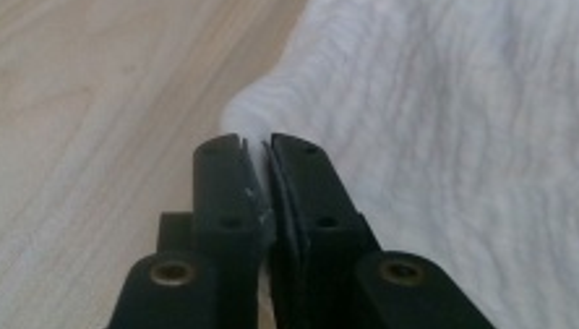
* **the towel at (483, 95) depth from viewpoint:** 0.225 meters
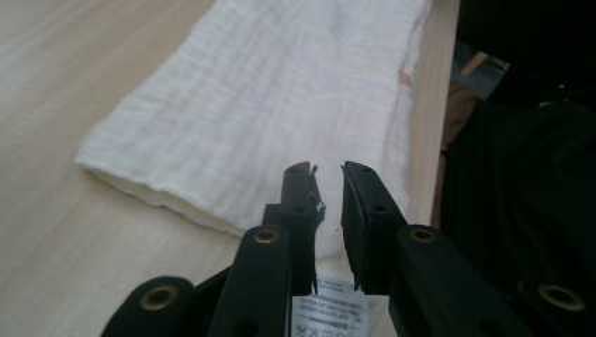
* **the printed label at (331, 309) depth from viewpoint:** 0.126 meters
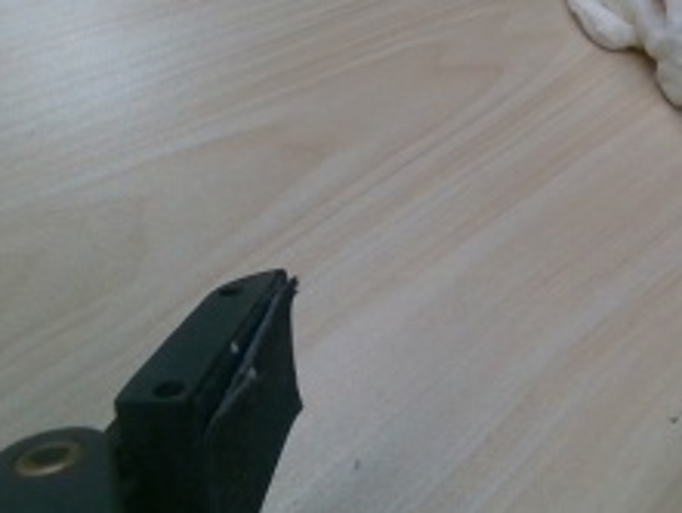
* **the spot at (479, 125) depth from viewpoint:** 0.223 meters
